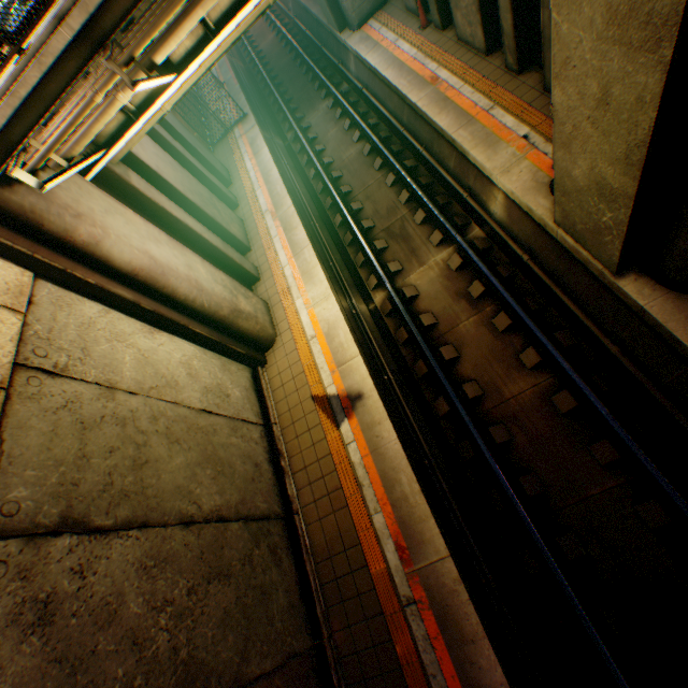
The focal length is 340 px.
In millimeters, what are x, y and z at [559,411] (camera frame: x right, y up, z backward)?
(4029, -1256, -6430)

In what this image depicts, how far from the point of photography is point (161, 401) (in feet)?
19.0

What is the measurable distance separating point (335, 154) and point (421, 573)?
13051 mm

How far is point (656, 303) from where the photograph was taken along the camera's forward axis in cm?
528

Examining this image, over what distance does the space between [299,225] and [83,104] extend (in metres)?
6.28

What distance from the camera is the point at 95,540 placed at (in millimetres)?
3938

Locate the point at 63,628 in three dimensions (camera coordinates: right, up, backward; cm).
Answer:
(-271, -275, -332)

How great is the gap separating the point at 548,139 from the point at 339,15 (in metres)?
10.7

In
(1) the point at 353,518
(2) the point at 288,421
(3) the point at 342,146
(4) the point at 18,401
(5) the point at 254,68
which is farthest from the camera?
(5) the point at 254,68

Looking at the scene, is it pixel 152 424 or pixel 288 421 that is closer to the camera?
pixel 152 424

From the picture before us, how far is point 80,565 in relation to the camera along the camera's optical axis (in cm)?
370

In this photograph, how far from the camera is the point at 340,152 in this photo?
12.7m

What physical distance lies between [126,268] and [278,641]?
646 cm

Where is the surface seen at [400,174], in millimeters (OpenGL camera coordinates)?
(1724, 5172, -10508)

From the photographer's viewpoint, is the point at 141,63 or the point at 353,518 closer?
the point at 141,63

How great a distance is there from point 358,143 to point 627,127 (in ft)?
33.7

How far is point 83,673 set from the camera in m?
3.26

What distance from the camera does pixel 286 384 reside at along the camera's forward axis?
8.34 meters

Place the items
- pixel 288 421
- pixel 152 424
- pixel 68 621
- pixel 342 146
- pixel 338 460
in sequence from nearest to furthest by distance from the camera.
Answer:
pixel 68 621 → pixel 152 424 → pixel 338 460 → pixel 288 421 → pixel 342 146

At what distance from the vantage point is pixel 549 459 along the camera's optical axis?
6.25 m

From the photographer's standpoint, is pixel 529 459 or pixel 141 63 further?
pixel 529 459

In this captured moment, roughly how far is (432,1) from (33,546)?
14.3 m

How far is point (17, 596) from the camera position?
3.19 metres
